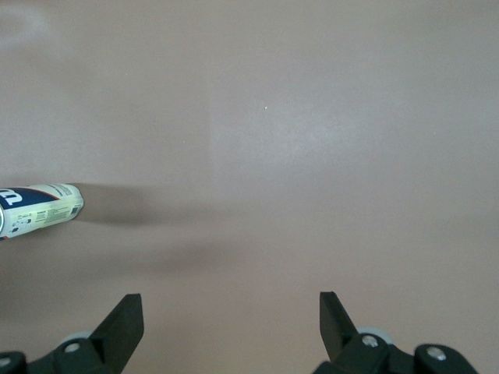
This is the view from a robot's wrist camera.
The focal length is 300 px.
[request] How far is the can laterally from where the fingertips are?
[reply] 31.7 cm left.
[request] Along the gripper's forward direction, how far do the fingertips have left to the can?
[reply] 30.7 cm.
